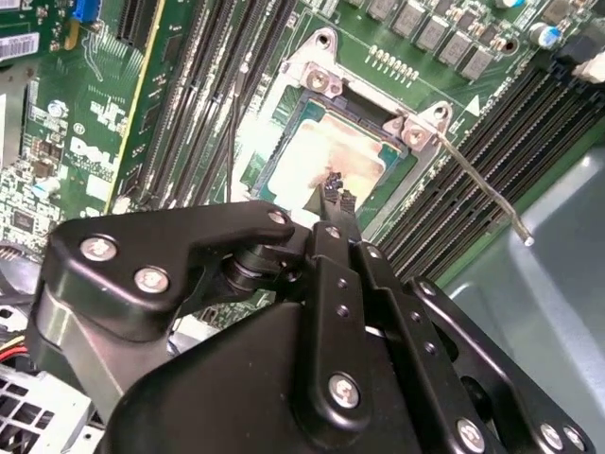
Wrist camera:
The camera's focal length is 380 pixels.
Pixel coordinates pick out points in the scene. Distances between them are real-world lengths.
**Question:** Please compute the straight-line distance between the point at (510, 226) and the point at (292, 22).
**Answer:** 136 millimeters

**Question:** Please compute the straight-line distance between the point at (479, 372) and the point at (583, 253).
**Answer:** 80 millimeters

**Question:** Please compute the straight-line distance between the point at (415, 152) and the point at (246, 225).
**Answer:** 92 millimeters

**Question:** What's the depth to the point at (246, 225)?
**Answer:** 105 millimeters

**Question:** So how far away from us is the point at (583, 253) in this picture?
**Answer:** 145 millimeters

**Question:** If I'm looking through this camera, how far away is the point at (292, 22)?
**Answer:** 141 millimeters

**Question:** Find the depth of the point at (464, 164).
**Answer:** 130 millimeters

